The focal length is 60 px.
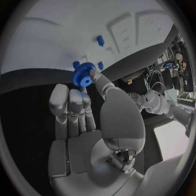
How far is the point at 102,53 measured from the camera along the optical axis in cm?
15.6

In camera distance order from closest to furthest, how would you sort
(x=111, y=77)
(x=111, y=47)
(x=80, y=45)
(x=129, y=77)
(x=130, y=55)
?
1. (x=80, y=45)
2. (x=111, y=47)
3. (x=130, y=55)
4. (x=111, y=77)
5. (x=129, y=77)

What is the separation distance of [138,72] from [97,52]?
142.0 centimetres

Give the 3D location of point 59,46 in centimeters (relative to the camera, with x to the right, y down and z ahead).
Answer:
(-7.8, -8.4, 7.9)

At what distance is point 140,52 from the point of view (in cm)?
18.6

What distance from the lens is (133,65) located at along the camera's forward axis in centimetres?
33.0

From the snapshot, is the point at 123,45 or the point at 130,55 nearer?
the point at 123,45

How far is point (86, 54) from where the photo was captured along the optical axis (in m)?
0.137

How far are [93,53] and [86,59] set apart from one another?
0.098 ft

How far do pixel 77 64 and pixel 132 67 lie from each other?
1.287 feet

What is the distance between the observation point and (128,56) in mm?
208

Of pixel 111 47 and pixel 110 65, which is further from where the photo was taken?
pixel 110 65

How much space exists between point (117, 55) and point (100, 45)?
109mm

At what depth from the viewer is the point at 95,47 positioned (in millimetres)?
122

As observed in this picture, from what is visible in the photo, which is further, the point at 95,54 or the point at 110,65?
the point at 110,65

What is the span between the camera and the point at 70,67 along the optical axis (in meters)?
0.161

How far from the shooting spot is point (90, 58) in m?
0.160

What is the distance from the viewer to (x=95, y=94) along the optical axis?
0.986 meters

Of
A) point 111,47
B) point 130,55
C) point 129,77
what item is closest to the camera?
point 111,47

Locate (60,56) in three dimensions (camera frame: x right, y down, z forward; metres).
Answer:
(-0.089, -0.081, 0.103)

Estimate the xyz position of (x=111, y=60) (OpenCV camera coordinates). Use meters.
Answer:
(0.058, -0.124, 0.208)

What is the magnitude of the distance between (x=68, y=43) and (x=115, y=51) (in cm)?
14.3

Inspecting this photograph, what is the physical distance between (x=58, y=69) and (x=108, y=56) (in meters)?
0.173
